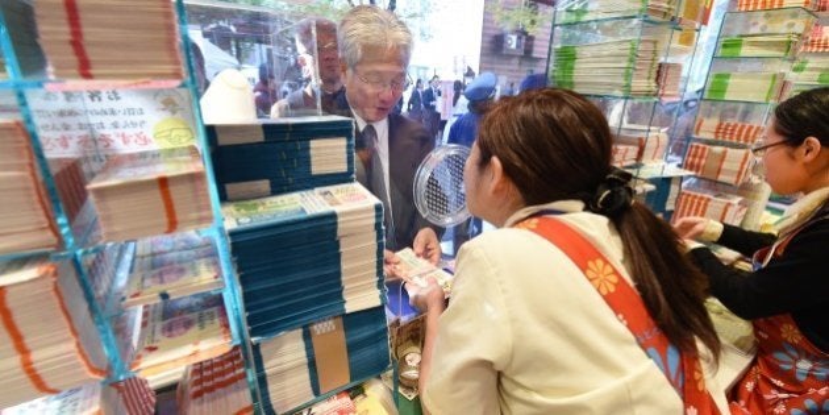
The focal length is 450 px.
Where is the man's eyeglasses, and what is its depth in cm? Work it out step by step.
Location: (383, 83)
Endpoints: (354, 75), (404, 86)
Span in pixels = sqrt((404 - 354)**2 + (86 - 75)**2) = 51 px
Physical span ~ 12.5 cm
Depth = focal length * physical span / span in pixels = 450 * 12.5 / 51 = 110.3 cm
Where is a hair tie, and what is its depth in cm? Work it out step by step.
Location: (612, 194)
Endpoints: (599, 214), (627, 171)
Span in pixels = sqrt((627 - 599)**2 + (214 - 171)**2) = 51 px
Physical span ~ 7.9 cm
Depth = focal length * physical span / span in pixels = 450 * 7.9 / 51 = 69.7 cm
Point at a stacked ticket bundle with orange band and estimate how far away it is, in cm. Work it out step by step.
Location: (151, 194)
Endpoints: (94, 203), (207, 185)
Span in pixels = sqrt((207 - 94)**2 + (203 - 185)**2) = 114 px
Physical span ~ 15.2 cm
Depth = focal length * physical span / span in pixels = 450 * 15.2 / 114 = 60.0 cm
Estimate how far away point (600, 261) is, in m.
0.646
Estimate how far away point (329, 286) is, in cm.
76.8
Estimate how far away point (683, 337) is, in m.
0.678
